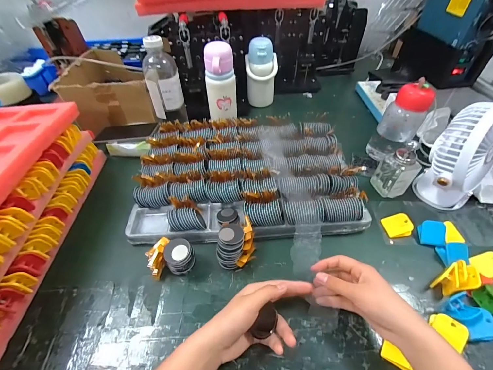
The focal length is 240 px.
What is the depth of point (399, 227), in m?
0.428
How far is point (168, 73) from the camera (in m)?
0.545
